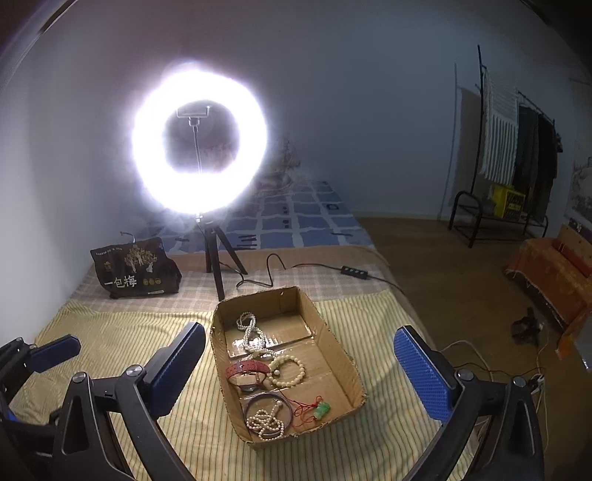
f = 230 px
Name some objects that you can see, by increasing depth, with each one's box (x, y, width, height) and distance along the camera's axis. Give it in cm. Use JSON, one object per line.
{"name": "white pearl necklace", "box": [246, 400, 39, 40], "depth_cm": 24.6}
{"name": "green jade pendant", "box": [313, 401, 17, 19], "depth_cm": 27.4}
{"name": "red strap watch", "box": [226, 360, 44, 28], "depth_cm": 28.7}
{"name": "white pearl necklace", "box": [267, 355, 38, 32], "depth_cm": 34.9}
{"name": "white pearl necklace", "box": [236, 312, 40, 48], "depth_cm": 35.9}
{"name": "ring light", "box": [132, 68, 135, 147], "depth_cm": 42.0}
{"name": "cardboard box", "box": [210, 287, 156, 161], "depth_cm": 42.5}
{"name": "black snack bag", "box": [90, 237, 92, 62], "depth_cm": 46.0}

